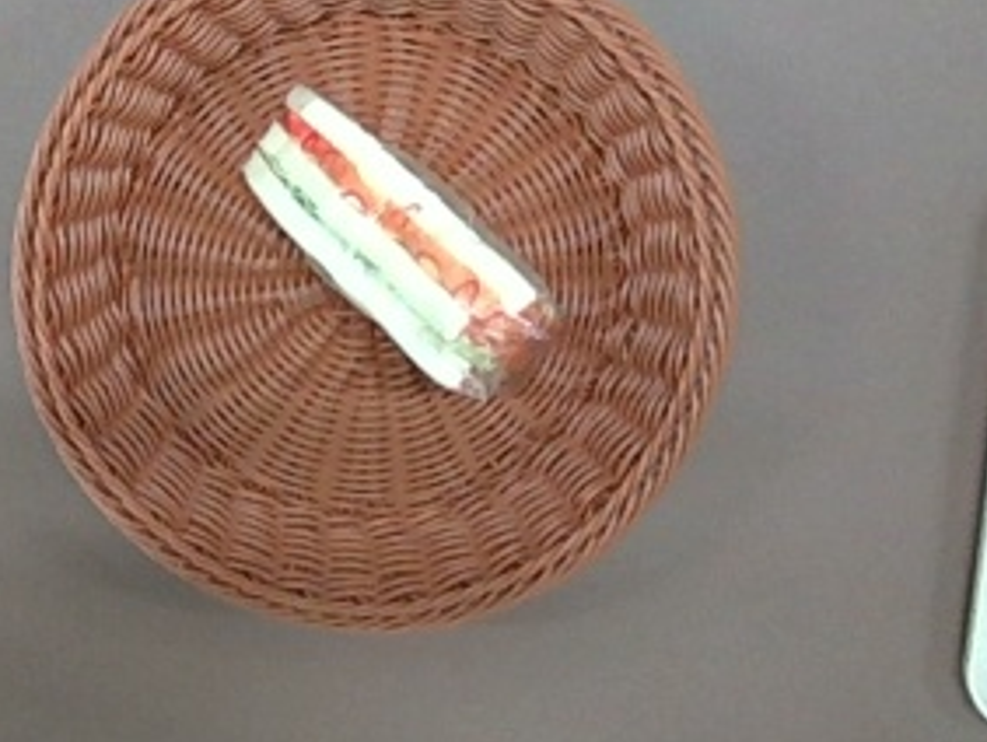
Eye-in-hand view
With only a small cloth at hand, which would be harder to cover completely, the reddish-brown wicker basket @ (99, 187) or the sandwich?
the reddish-brown wicker basket
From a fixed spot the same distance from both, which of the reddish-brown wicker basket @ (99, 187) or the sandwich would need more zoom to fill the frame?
the sandwich
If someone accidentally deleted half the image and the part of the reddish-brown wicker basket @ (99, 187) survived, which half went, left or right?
right
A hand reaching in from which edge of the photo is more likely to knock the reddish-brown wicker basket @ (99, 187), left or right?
left
